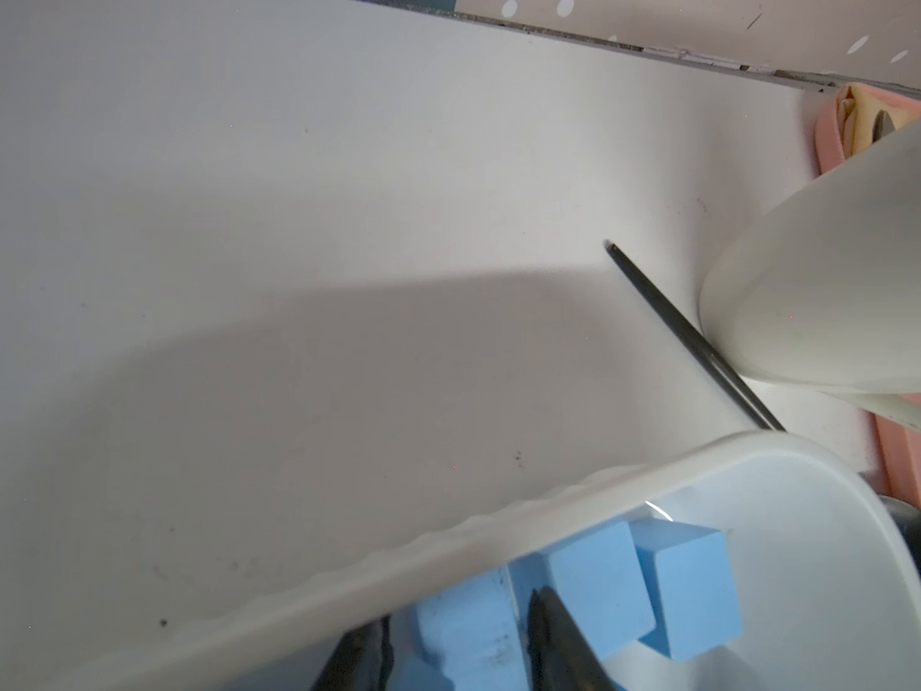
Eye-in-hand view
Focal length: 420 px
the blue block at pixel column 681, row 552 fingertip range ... 3 inches
